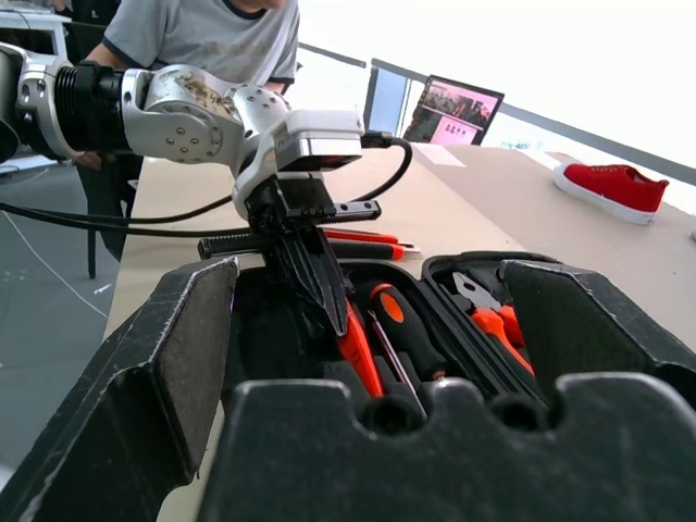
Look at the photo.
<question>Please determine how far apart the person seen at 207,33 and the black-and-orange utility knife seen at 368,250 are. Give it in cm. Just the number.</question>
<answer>82.4</answer>
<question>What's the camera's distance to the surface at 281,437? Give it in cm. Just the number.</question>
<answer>4.5</answer>
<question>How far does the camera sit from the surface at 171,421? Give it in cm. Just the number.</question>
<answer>6.3</answer>
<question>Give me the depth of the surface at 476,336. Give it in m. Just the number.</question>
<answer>0.262</answer>
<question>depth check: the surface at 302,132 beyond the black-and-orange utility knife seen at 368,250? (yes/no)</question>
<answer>no</answer>
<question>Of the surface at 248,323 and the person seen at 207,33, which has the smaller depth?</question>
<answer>surface at 248,323</answer>
